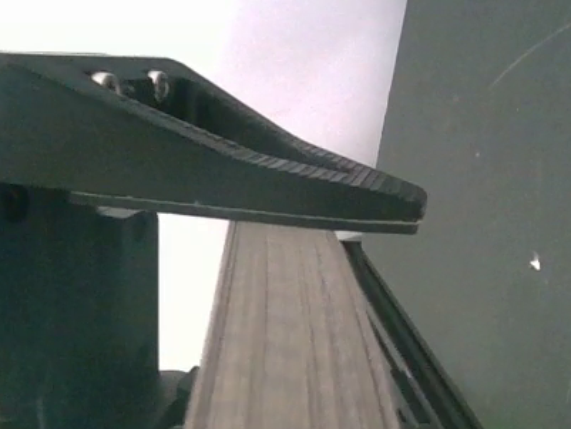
Q: Which object lies further away from the lens, pixel 200,168 or pixel 201,408?
A: pixel 200,168
Q: I want to know how far pixel 284,288 is from pixel 393,282. Use metres. A rough figure will do.
A: 0.38
Q: What's the depth to pixel 393,282? Use metres. A rough figure will do.
A: 0.47
Q: Guess how far pixel 284,288 is from the lens. Use metres. A rough figure will do.
A: 0.10
Q: Looking at this photo, what's the depth of pixel 530,257? Use metres. A rough figure will do.
A: 0.29
Q: camera to pixel 444,261 distance pls
Use metres. A rough figure will do.
A: 0.39
Q: So how far away from us is pixel 269,428 in this picture? Use metres. A rough figure will do.
A: 0.07
Q: Based on this photo, what's the distance between pixel 530,257 and pixel 200,168? Use metres. A rough figure will do.
A: 0.25
